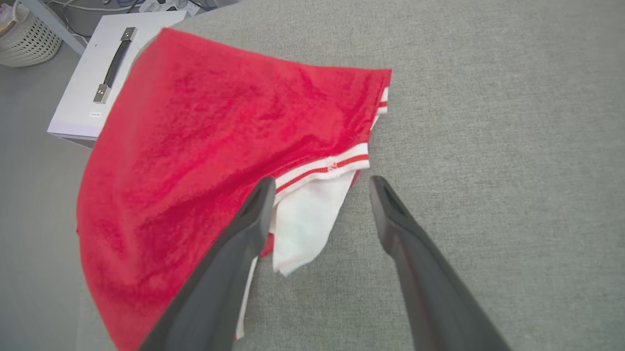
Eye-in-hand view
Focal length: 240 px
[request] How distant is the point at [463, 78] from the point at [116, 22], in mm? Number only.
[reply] 761
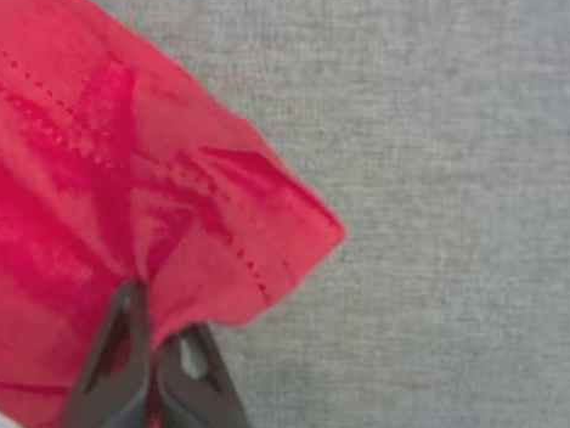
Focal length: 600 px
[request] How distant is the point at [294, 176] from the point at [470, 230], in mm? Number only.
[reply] 42
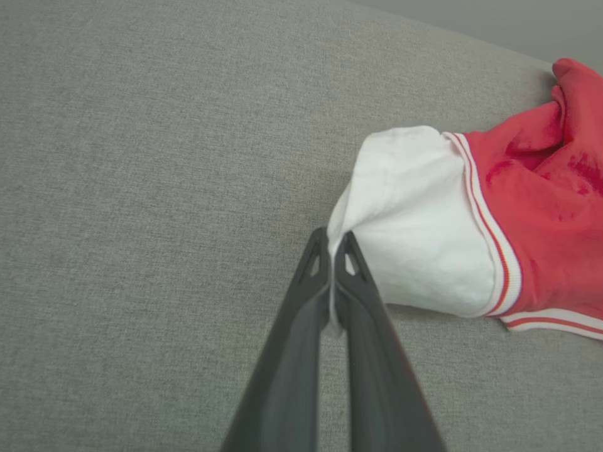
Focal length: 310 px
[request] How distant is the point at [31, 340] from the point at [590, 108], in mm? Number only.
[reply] 441
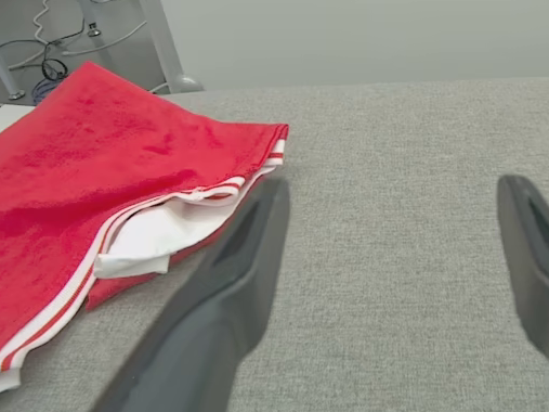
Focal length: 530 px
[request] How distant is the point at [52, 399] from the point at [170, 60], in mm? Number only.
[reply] 561
